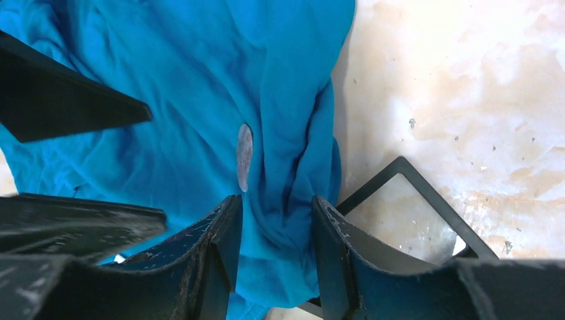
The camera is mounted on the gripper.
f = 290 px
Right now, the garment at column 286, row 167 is 22 millimetres from the gripper tips.
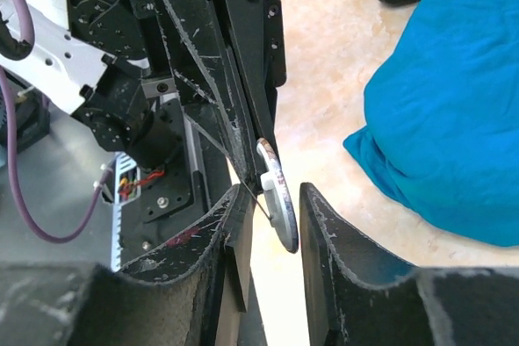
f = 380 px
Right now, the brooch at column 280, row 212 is 23 millimetres from the gripper tips.
